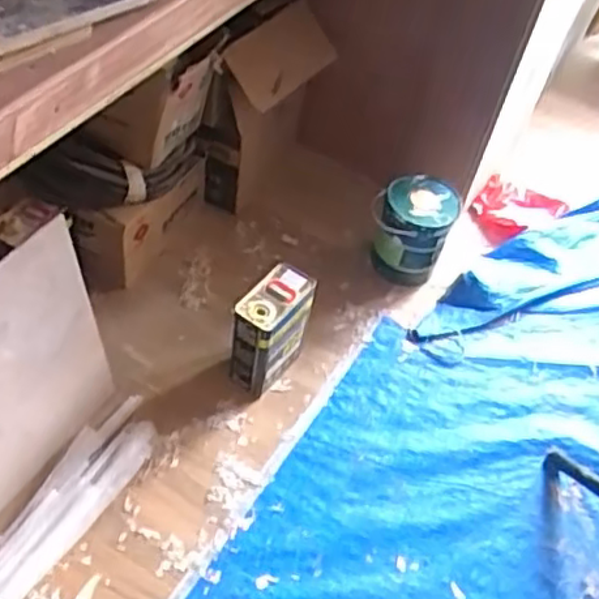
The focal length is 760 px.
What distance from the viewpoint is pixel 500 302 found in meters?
1.789

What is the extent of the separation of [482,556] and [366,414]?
0.339 meters

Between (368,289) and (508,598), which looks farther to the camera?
(368,289)

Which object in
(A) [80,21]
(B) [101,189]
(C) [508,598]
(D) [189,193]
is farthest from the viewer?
(D) [189,193]

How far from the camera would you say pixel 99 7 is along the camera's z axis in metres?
0.972

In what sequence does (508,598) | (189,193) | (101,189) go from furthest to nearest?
(189,193) → (101,189) → (508,598)

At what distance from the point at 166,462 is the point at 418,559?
506mm

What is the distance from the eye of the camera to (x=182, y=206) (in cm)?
182.7

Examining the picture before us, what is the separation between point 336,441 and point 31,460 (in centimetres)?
58.7

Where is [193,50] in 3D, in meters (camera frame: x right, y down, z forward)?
(-0.190, -0.447, 1.331)

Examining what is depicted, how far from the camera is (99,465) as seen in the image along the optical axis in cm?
140.3

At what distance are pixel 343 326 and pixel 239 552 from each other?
55.1 centimetres

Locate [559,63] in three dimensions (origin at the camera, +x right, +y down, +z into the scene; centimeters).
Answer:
(77.3, -70.6, 227.9)

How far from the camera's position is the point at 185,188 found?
173.8 cm

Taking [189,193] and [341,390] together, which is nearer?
[341,390]

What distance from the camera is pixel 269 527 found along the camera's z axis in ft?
4.675

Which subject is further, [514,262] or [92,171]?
[514,262]

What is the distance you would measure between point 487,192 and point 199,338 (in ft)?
2.777

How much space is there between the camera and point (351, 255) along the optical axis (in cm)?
188.6

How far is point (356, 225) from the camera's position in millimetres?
1883

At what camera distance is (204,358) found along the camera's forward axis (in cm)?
158.6

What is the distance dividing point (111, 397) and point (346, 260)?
2.255 feet

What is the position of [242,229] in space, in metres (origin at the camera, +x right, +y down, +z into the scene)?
(-0.143, -0.176, 1.877)
